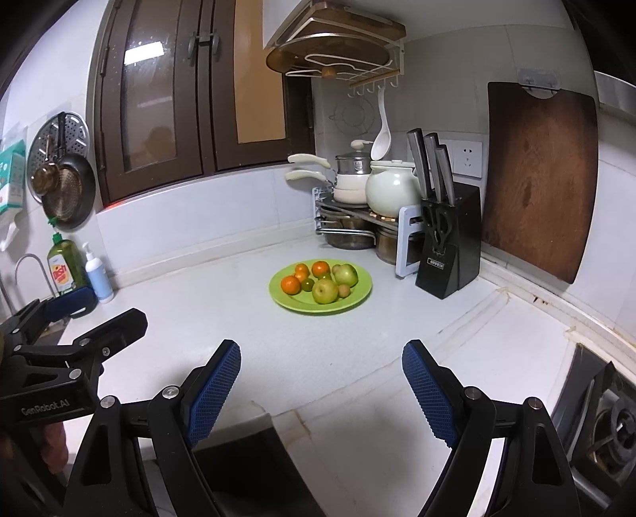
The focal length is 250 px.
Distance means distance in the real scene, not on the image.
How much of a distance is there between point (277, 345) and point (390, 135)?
56.9cm

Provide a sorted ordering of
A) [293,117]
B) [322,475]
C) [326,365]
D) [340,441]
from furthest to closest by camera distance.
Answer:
[293,117] > [326,365] > [340,441] > [322,475]

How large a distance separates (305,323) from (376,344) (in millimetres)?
133

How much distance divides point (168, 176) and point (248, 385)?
665 millimetres

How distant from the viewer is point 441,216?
15.42 inches

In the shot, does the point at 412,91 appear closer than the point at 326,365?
No

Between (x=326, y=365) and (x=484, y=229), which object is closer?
(x=326, y=365)

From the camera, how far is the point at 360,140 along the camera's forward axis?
0.63m

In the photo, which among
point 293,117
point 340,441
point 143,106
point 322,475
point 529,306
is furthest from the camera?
point 293,117

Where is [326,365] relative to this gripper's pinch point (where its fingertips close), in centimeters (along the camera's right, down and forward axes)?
(0.6, 10.0, 21.5)

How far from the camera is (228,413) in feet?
0.88

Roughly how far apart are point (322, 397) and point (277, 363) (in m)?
0.09

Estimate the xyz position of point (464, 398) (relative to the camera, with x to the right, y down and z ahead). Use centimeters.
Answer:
(5.1, 4.5, 6.8)

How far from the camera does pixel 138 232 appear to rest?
57.7 centimetres

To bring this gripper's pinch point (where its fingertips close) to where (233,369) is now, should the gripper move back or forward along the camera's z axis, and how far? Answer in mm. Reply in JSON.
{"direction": "back", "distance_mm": 26}

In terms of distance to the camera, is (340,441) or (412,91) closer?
(340,441)

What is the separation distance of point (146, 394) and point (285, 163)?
2.563 ft

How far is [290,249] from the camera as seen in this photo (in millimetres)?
745

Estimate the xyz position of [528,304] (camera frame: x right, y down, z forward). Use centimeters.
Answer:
(47.7, 7.1, 41.1)

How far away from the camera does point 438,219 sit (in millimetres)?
398

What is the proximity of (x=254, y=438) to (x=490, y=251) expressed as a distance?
0.63 m

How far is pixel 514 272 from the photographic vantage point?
1.492ft

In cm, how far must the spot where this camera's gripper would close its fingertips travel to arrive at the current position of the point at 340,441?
19.0

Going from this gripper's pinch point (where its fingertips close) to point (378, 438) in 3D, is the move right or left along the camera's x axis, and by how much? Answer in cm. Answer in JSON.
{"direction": "right", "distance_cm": 6.5}

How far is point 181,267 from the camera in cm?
66.9

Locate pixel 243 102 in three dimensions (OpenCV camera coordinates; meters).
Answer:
(-0.256, -0.560, 0.635)

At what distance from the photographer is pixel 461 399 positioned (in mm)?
68
